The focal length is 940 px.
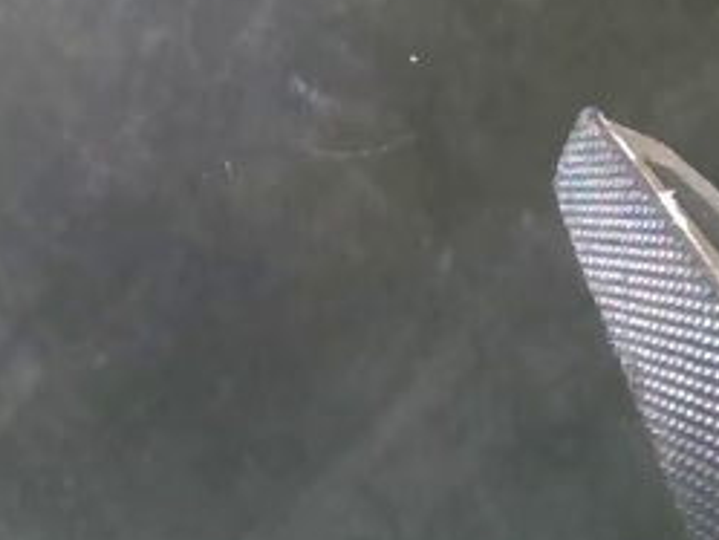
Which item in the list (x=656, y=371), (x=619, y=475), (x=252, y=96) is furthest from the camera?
(x=252, y=96)

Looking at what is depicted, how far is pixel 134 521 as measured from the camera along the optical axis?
28.3cm

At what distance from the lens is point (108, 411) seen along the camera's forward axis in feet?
0.936

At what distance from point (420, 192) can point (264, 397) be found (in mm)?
73

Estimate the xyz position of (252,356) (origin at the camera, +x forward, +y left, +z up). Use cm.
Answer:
(27.6, 3.2, -2.5)

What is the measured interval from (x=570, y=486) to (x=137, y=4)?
0.604ft

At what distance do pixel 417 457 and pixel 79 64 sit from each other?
0.513ft

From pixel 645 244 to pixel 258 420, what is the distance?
6.99 inches

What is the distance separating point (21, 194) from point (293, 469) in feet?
0.399

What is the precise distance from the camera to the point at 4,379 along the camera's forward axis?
293 mm

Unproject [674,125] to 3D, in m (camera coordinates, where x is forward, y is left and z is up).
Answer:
(0.254, -0.076, 0.037)

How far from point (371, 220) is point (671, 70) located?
0.276 feet

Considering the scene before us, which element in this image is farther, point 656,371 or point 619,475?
point 619,475

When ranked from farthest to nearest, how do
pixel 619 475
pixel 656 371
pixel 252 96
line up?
pixel 252 96 > pixel 619 475 > pixel 656 371

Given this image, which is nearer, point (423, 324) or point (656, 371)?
point (656, 371)

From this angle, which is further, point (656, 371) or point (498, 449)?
point (498, 449)

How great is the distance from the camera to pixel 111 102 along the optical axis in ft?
0.938

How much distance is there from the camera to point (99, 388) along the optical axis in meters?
0.286

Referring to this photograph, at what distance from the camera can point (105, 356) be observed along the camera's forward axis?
28.5cm

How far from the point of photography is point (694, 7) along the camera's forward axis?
0.829 ft

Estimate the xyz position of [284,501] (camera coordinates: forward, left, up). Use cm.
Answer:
(27.3, 2.2, -6.5)

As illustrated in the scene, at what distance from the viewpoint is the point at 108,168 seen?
28.6 cm

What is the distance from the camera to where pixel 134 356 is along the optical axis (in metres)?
0.284
